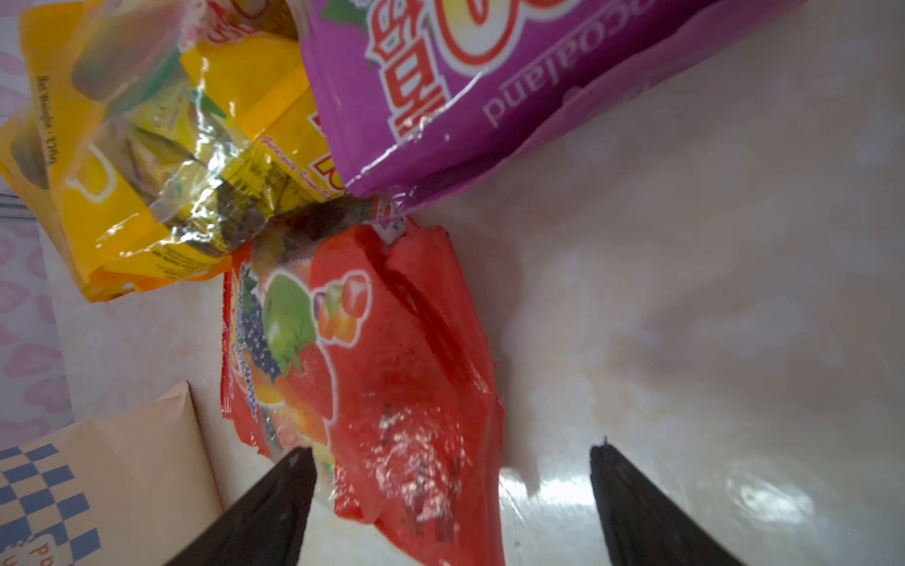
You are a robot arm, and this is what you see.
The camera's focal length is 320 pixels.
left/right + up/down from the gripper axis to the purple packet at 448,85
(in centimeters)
You'd move 0.1cm right and 9.3cm up.
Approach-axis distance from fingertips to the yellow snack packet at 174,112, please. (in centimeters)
The yellow snack packet at 174,112 is 6.6cm ahead.
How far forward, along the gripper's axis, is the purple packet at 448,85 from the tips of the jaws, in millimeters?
24mm in the pointing direction.
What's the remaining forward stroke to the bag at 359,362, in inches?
Looks like 1.1in.
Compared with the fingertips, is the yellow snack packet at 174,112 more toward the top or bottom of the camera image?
The yellow snack packet at 174,112 is nearer the top of the camera image than the fingertips.
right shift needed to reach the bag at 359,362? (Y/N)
N
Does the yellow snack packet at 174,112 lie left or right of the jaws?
Left.
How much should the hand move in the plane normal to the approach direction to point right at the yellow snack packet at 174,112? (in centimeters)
You'd move 9.7cm left and 8.8cm up.
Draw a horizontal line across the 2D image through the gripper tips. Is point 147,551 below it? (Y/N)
Y.
